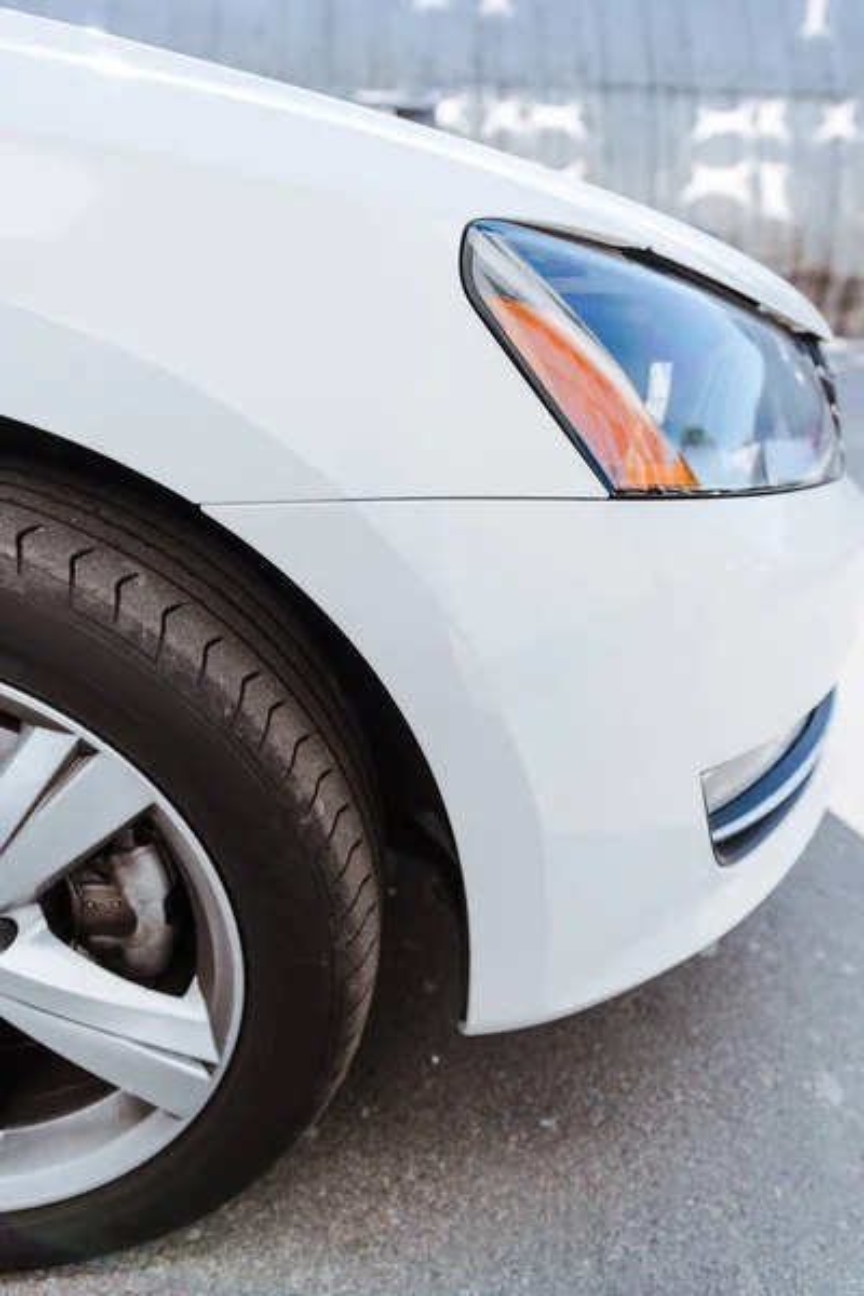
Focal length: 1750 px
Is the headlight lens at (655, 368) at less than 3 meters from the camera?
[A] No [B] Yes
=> [B]
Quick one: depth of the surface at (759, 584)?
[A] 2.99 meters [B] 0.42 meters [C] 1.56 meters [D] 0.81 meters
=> [C]
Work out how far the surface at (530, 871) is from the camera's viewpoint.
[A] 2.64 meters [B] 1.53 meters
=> [B]
